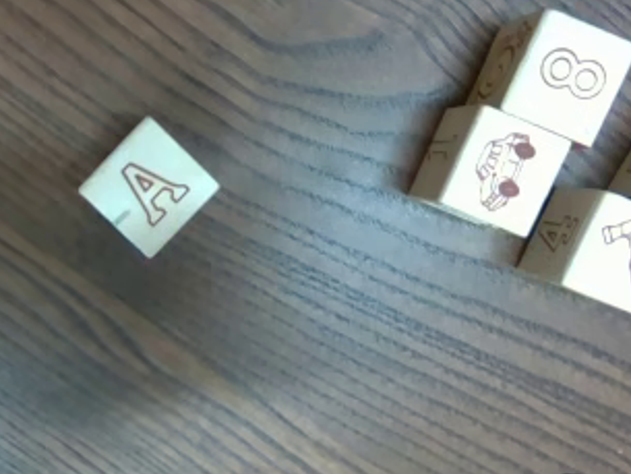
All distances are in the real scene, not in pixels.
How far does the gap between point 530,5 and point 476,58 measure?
23mm

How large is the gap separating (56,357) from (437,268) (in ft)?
0.44

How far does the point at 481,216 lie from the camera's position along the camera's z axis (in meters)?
0.21

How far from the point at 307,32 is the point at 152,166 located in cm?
7.1

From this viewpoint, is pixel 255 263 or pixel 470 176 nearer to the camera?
pixel 470 176

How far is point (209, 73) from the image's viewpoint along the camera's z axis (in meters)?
0.22

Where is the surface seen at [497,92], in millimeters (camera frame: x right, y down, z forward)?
(52, -42, 214)

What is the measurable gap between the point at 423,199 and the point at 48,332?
0.13 meters

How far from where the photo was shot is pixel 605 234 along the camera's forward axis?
219 millimetres

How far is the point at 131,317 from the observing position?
222mm

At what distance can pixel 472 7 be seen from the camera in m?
0.23

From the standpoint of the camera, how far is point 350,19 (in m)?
0.23

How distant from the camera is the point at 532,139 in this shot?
20.9cm

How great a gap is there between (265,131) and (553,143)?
85 millimetres

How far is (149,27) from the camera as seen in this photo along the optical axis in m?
0.21

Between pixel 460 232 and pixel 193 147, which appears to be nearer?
pixel 193 147

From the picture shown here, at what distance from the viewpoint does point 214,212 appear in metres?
0.22

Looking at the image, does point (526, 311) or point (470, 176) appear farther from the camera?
point (526, 311)

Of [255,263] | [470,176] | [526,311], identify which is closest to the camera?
[470,176]

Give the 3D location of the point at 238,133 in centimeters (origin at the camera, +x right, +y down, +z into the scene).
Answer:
(-2.6, -3.4, 22.2)

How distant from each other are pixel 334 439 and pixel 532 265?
0.292ft

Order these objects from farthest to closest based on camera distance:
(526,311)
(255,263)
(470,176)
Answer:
1. (526,311)
2. (255,263)
3. (470,176)

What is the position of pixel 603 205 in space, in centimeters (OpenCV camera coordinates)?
(8.2, -0.9, 21.8)
